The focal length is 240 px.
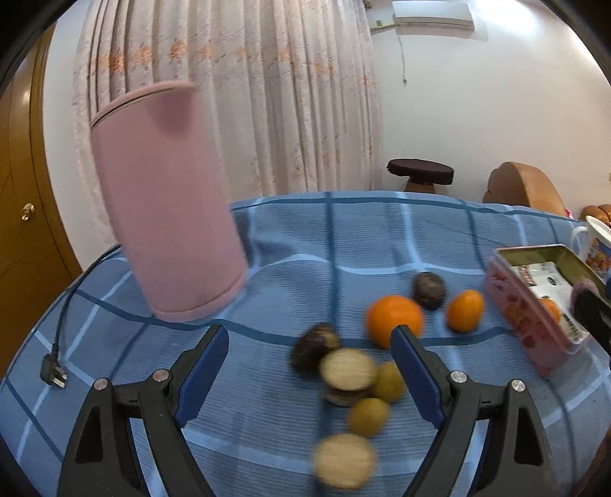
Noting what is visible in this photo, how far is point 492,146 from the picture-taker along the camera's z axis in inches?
61.83

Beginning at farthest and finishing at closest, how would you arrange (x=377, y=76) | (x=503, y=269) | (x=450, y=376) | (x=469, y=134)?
(x=377, y=76)
(x=469, y=134)
(x=503, y=269)
(x=450, y=376)

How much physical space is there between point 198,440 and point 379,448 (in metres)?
0.12

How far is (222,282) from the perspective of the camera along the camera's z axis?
232 mm

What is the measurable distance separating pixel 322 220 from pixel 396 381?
22.3cm

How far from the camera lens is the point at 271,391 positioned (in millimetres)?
152

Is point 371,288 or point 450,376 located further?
point 371,288

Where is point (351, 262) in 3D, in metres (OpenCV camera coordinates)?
(0.053, -0.002, 0.279)

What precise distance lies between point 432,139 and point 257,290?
2530 mm

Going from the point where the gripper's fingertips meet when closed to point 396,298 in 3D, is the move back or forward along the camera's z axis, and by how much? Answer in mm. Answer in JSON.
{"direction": "forward", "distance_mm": 49}

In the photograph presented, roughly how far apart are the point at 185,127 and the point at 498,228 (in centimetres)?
41.2

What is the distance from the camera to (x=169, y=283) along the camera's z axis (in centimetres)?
19.9

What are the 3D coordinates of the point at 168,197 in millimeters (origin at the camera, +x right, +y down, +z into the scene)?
(-117, -55, 167)

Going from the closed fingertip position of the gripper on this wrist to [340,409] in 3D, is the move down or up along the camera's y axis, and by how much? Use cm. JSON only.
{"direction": "down", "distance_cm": 6.5}

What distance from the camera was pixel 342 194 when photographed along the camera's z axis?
32.3cm

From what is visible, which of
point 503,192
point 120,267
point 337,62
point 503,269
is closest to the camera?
point 503,269

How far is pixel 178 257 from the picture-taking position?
0.19 m

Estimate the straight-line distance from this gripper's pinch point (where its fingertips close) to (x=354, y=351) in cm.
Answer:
4.3

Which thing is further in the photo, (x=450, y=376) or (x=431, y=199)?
(x=431, y=199)

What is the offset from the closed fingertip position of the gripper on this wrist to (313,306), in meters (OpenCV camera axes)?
(0.006, 0.006, 0.093)

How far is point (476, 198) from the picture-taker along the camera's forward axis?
1.96 metres

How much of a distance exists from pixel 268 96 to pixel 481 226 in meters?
1.23

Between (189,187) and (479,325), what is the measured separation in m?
0.29

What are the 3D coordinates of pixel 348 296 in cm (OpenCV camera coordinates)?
(4.0, 3.1, 22.3)

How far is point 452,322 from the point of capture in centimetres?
17.6

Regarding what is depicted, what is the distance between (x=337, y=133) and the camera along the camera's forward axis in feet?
5.34

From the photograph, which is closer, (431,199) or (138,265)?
(138,265)
